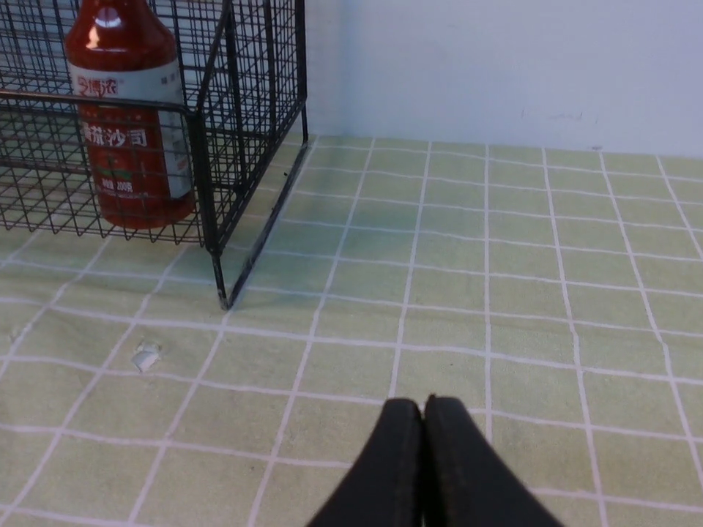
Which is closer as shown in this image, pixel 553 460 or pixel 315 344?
pixel 553 460

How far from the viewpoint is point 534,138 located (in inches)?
23.01

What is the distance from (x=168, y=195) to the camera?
0.388 m

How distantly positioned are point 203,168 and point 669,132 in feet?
1.389

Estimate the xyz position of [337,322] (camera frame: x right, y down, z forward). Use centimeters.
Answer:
(-0.8, 3.4, 38.7)

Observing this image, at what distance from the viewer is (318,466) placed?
11.94 inches

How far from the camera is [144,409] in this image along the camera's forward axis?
1.091ft

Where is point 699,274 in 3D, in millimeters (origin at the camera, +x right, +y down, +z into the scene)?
(233, 8, 431)

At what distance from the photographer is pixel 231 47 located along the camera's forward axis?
367 millimetres

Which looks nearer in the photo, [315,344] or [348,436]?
[348,436]

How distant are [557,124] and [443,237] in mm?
189

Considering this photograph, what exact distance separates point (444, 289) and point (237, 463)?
0.172 metres

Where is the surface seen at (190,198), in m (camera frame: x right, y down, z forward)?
(-0.096, -0.039, 0.406)

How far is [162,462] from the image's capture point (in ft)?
1.005

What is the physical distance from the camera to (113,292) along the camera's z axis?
40.9 centimetres

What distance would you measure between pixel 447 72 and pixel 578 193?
15.0 cm

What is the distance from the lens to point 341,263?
0.436 metres

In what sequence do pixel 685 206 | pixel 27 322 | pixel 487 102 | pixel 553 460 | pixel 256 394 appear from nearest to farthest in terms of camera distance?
pixel 553 460, pixel 256 394, pixel 27 322, pixel 685 206, pixel 487 102

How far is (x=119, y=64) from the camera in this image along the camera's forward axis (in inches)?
13.02

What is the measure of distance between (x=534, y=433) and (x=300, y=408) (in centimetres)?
11.6

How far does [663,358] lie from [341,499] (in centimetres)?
33.3

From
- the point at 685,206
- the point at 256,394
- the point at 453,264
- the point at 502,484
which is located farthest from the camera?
the point at 685,206

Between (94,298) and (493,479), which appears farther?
(94,298)
